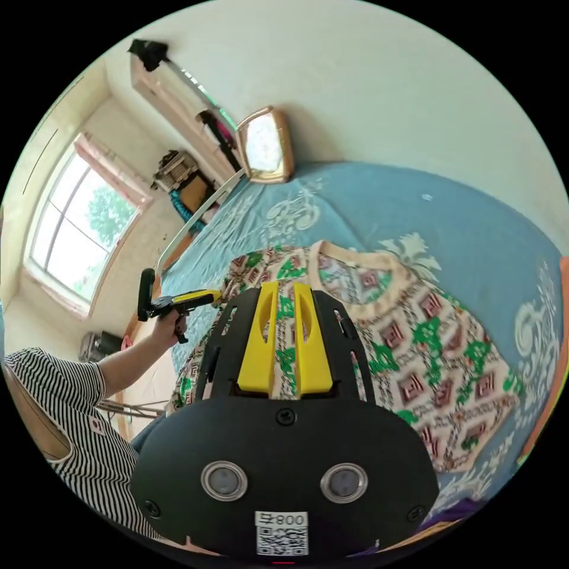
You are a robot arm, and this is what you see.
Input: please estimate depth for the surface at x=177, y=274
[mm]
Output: 672 mm
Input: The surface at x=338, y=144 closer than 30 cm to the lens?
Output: no
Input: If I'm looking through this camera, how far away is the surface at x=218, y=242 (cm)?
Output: 60.0 cm
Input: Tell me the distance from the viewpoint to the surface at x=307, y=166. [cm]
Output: 46.8 cm
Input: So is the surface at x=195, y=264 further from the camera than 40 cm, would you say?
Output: yes
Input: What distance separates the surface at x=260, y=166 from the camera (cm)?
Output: 55.6 cm
